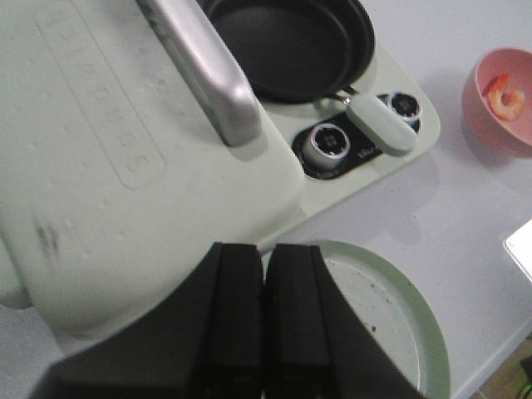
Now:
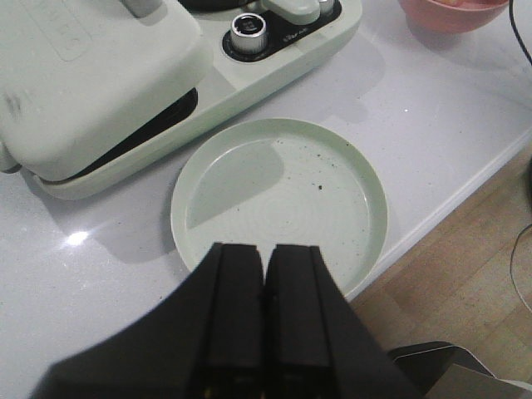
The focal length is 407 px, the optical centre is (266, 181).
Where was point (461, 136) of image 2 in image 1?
[511, 278]
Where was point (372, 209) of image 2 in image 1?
[428, 366]
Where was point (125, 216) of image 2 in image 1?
hidden
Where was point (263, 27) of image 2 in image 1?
[346, 148]
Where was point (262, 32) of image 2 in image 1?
[345, 153]
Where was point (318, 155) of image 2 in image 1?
[372, 286]
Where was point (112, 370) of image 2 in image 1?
on the gripper
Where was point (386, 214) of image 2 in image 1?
[446, 380]
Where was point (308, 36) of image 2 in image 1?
[384, 154]
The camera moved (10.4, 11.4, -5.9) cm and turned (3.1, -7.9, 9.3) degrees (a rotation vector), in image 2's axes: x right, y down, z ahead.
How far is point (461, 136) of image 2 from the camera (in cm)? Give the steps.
In image 1: (511, 278)
Lens distortion: small
Corrected for the turn = (511, 278) rotated by (-3.1, 7.9, -9.3) degrees = (615, 262)
Parallax in x = 615 - 461 = 154 px
Pixels from centre = 615 - 266 = 349 px
Depth = (focal length * move right - pixels from centre * move ahead) / parallax = (407 * 10.4 - 349 * (-5.9)) / 154 = (4232.8 - (-2059.1)) / 154 = 6291.9 / 154 = 40.9 cm
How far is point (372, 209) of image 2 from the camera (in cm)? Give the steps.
In image 1: (428, 366)
Lens distortion: small
Corrected for the turn = (428, 366) rotated by (-3.1, 7.9, -9.3) degrees = (536, 372)
Parallax in x = 536 - 372 = 164 px
Pixels from centre = 536 - 266 = 270 px
Depth = (focal length * move right - pixels from centre * move ahead) / parallax = (407 * 10.4 - 270 * (-5.9)) / 164 = (4232.8 - (-1593)) / 164 = 5825.8 / 164 = 35.5 cm
